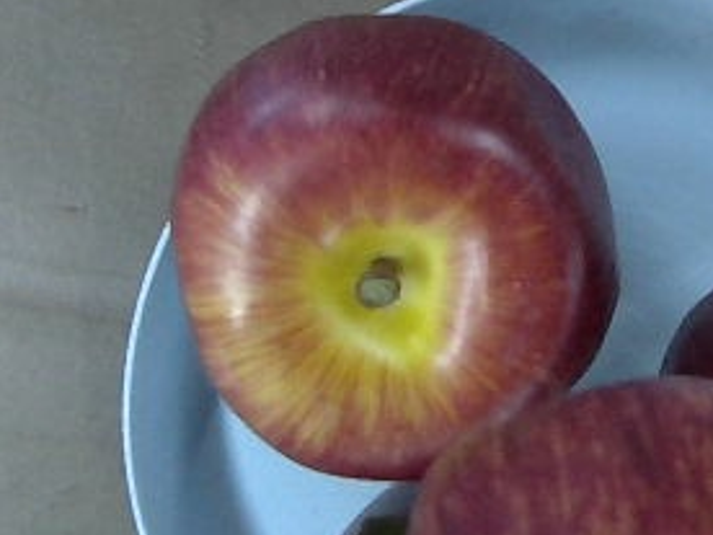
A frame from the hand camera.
<question>Estimate how far the surface at (698, 332) lies from the surface at (685, 378) in the physical scene.
a. 6.6 cm
b. 11.9 cm</question>
<answer>a</answer>
<question>Tell me how far into the scene the surface at (654, 153) sits, measured from the camera.
a. 23.3 cm
b. 51.2 cm
c. 4.9 cm
d. 10.6 cm</question>
<answer>a</answer>
<question>What is the direct line distance between the surface at (122, 275) and the surface at (381, 241)?
a. 4.6 cm
b. 9.7 cm</question>
<answer>b</answer>
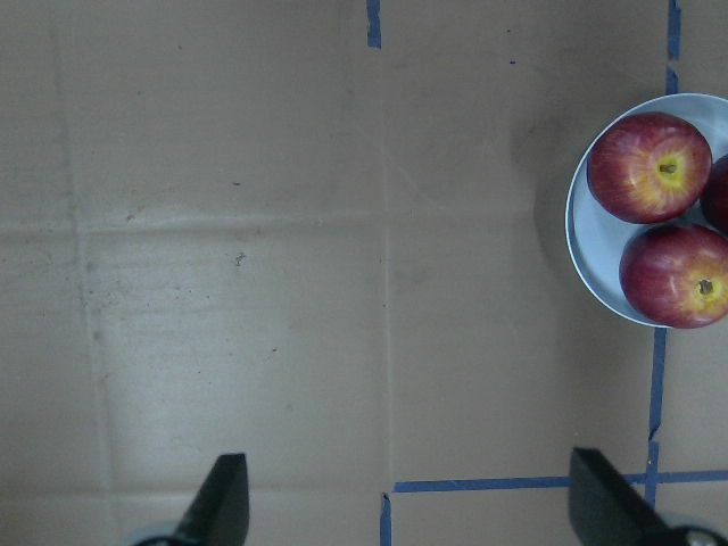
<question>Estimate how far the surface at (191, 133) lies from the surface at (311, 494) in the physical scene.
a. 17.8 cm
b. 9.9 cm
c. 32.0 cm
d. 57.4 cm</question>
<answer>c</answer>
<question>Tell me how far into the scene the surface at (677, 142) sits, measured from the camera.
a. 34.9 cm
b. 18.8 cm
c. 64.9 cm</question>
<answer>a</answer>
<question>What is the direct line distance between the surface at (140, 41) and the surface at (319, 190)?
a. 17.7 cm
b. 33.1 cm</question>
<answer>a</answer>
